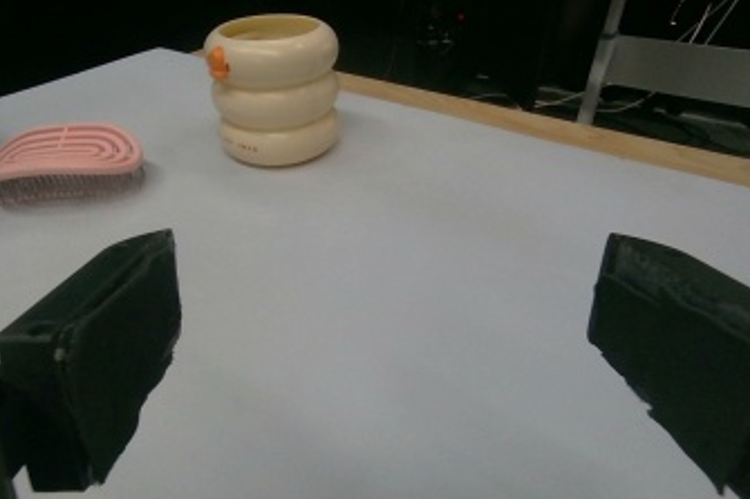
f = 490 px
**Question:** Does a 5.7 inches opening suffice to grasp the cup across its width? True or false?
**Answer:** True

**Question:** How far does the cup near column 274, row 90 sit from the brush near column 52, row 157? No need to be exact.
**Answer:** About 7 inches

